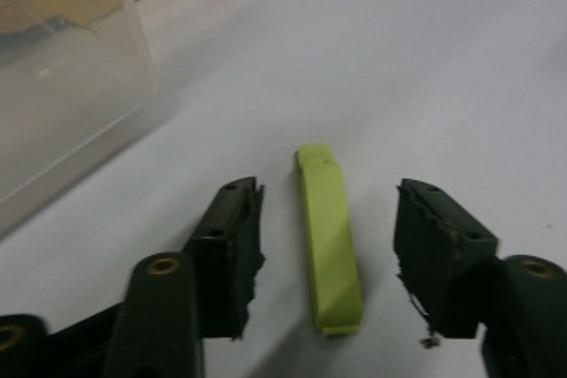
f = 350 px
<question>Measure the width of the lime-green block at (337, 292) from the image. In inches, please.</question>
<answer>0.5 in</answer>
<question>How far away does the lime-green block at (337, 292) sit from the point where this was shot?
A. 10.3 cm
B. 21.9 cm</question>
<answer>A. 10.3 cm</answer>
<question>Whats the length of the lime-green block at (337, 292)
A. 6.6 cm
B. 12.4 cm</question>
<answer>A. 6.6 cm</answer>
